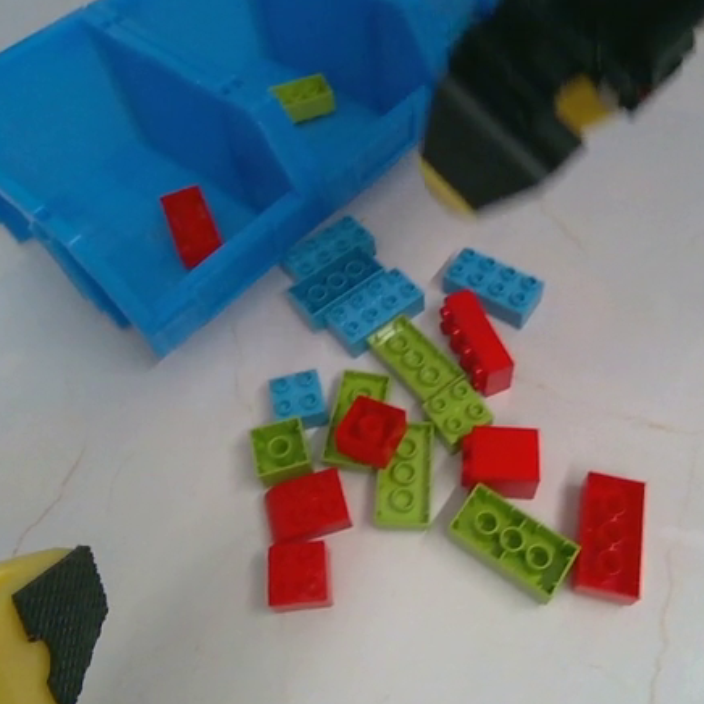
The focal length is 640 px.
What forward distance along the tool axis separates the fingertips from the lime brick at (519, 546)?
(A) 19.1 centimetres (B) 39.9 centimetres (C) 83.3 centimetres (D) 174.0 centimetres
A
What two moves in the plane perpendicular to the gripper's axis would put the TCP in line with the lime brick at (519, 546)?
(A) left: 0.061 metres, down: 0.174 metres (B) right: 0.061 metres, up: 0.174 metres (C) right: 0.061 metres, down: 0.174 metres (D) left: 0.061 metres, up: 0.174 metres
C
